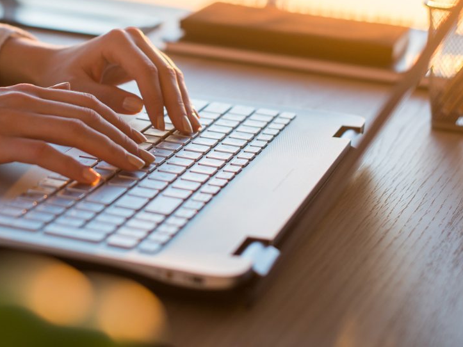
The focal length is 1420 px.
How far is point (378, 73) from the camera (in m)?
1.316
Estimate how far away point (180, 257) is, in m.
0.849
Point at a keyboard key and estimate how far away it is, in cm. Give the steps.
Location: (75, 233)
Edges: (44, 229), (105, 237)
Size in the image = sqrt((105 - 44)**2 + (237 - 229)**2) = 62 px
Physical size ~ 3.7 cm
Depth = focal length * physical size / size in the image = 1420 * 3.7 / 62 = 84.7 cm
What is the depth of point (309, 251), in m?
0.921
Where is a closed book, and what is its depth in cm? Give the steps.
Location: (295, 33)
Edges: (182, 22), (406, 45)
Size in the image = sqrt((406 - 182)**2 + (45 - 22)**2) = 225 px
Physical size ~ 21.7 cm
Depth = focal length * physical size / size in the image = 1420 * 21.7 / 225 = 137.0 cm
